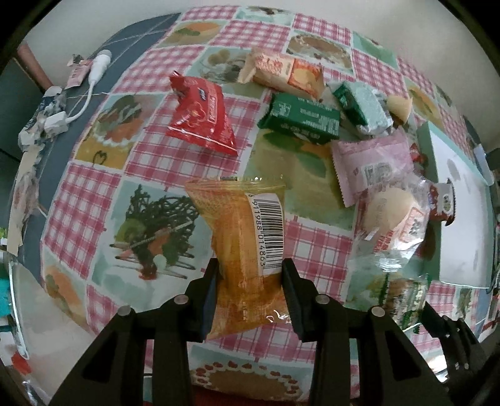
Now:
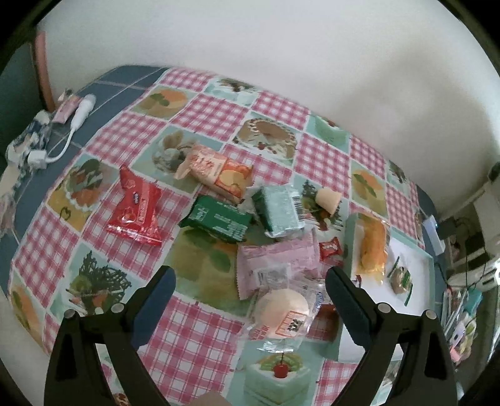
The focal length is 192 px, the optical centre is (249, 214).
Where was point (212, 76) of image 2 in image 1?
[239, 6]
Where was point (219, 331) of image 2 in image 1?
[326, 252]
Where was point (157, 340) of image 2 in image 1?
hidden
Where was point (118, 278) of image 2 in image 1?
[183, 207]
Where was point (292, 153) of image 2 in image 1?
[349, 64]
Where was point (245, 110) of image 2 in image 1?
[287, 28]
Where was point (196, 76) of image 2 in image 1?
[221, 7]
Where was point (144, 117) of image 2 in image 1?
[175, 47]
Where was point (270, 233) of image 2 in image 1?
[366, 127]
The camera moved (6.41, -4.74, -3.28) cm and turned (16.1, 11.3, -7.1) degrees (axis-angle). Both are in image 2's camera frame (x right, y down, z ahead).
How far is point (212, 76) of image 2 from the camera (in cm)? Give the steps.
In image 1: (239, 6)
Lens distortion: too large to triangulate
Estimated depth ~ 37.6 cm
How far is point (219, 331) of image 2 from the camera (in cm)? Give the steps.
In image 1: (326, 252)
Lens distortion: too large to triangulate
Estimated depth ~ 18.7 cm
